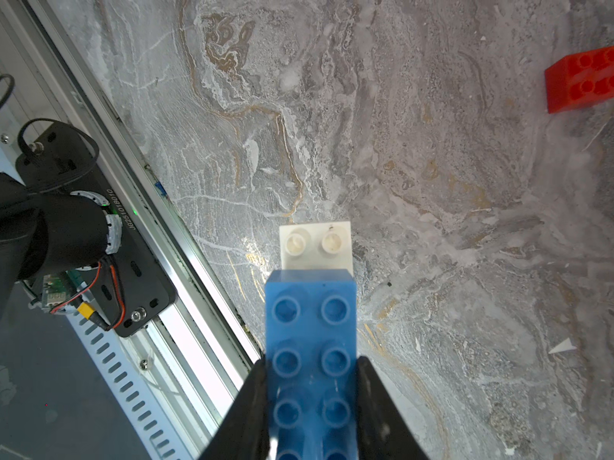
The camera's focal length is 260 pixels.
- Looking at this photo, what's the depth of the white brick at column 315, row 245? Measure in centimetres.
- Maybe 11.1 cm.
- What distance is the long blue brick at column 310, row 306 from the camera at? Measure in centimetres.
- Close to 8.5 cm.
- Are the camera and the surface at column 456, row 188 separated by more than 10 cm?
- yes
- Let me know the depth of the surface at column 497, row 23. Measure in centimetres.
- It's about 19.6 cm away.
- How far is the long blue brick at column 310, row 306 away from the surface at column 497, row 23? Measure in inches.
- Approximately 10.0 in.
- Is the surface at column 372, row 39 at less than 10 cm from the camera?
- no
